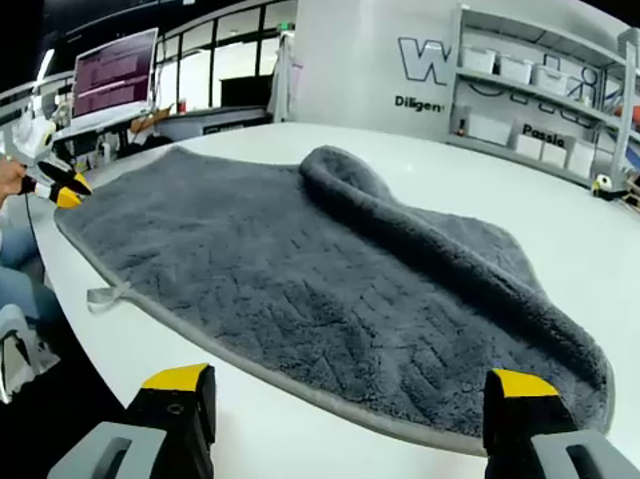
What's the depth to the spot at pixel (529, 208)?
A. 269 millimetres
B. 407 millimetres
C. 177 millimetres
B
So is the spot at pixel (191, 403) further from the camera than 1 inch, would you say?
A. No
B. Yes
B
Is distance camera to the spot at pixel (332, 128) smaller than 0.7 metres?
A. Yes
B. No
B
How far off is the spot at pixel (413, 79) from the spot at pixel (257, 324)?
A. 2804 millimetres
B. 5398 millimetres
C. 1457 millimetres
A
